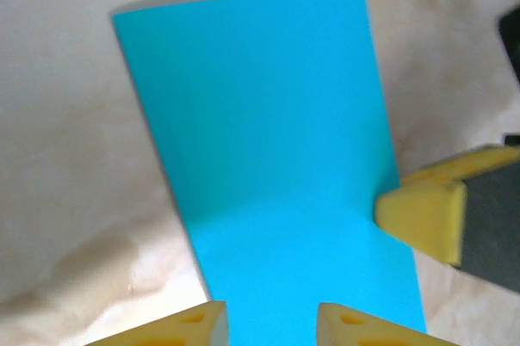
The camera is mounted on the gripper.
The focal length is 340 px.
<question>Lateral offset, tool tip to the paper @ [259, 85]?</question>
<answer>0.5 centimetres to the left</answer>
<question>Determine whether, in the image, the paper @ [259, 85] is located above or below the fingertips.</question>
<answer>above</answer>
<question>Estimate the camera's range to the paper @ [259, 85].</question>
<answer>12.9 centimetres</answer>
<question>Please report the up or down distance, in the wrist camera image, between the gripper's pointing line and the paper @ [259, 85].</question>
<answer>5.3 centimetres up</answer>
